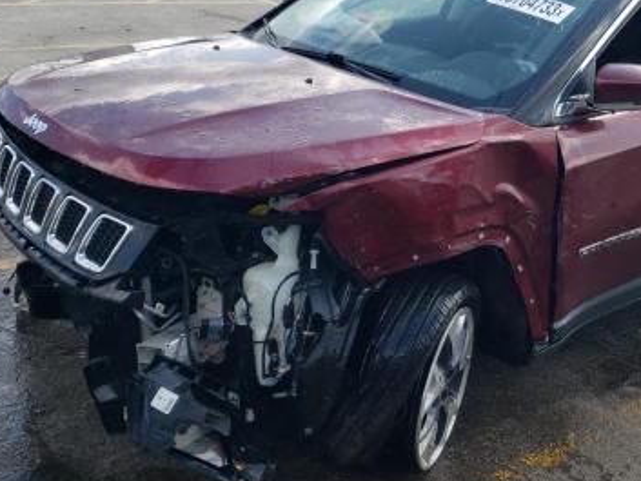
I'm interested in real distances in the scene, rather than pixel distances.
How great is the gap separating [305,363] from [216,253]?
0.40 metres

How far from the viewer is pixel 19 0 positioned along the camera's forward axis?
12263mm

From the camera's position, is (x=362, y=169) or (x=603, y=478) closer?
(x=362, y=169)

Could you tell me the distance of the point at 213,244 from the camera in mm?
2753

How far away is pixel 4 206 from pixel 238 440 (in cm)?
108

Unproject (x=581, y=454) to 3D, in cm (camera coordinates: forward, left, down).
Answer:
(361, -96, 79)

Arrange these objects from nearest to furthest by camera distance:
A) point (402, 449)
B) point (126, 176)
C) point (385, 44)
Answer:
point (126, 176)
point (402, 449)
point (385, 44)

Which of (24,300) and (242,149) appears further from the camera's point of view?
(24,300)

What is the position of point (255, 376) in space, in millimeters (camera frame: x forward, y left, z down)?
(2813, 180, 379)

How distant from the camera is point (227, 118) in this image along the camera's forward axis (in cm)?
296

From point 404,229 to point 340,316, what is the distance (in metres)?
0.31

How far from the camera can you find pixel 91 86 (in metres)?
3.29

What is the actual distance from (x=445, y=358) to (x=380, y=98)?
0.88 metres

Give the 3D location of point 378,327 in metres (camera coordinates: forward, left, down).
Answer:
(2.99, -0.18, 0.26)

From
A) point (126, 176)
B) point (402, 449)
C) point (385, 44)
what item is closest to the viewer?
point (126, 176)

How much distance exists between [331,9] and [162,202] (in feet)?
5.92

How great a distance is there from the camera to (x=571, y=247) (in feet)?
11.3

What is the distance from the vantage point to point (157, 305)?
283cm

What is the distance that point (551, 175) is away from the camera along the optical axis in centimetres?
327

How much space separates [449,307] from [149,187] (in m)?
1.00

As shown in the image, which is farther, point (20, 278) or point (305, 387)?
point (20, 278)

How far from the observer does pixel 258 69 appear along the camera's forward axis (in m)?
3.56

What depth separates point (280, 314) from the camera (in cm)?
277
